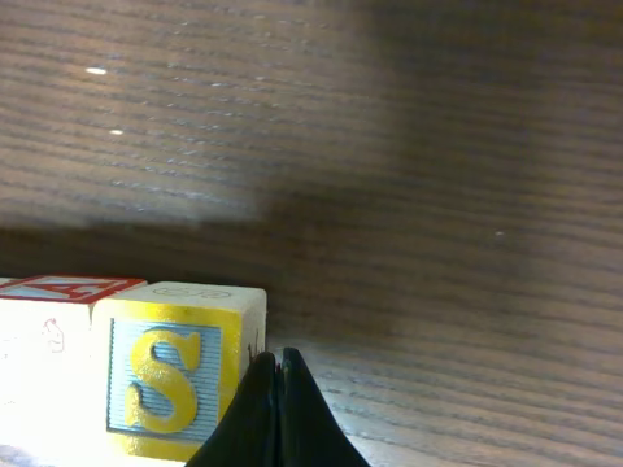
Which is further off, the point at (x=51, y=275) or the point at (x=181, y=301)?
point at (x=51, y=275)
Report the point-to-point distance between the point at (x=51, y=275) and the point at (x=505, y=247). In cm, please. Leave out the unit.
12.3
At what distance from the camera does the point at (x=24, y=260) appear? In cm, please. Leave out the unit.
11.1
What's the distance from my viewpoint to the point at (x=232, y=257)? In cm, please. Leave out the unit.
11.3
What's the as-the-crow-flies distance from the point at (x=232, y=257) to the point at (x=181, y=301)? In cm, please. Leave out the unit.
3.2
